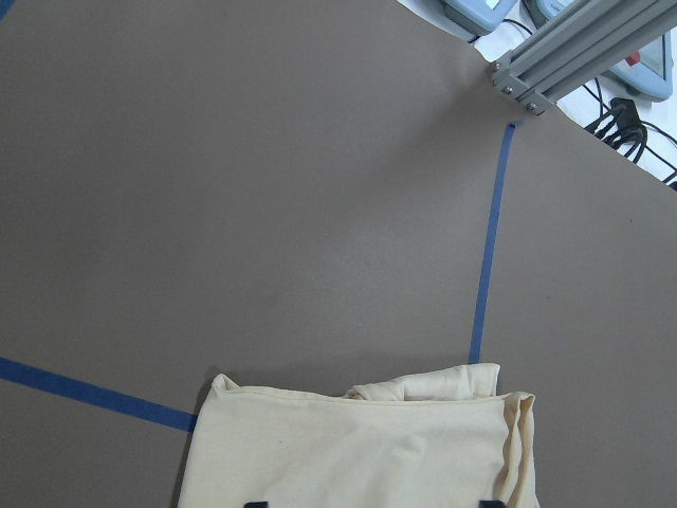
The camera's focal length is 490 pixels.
> Please estimate how far the surface at (63, 287) lies from the surface at (296, 432). (in inches)
6.4 in
> Need depth of the surface at (25, 210) from the camera. (in inches)
11.1 in
> How far away does the surface at (165, 64) sit from the point where this was shot (inches)?
13.5 in
> How far is the surface at (94, 212) to the surface at (165, 64) (inches)?
4.7 in
> Estimate the distance from the camera to the surface at (222, 355). (in inches)
12.2 in
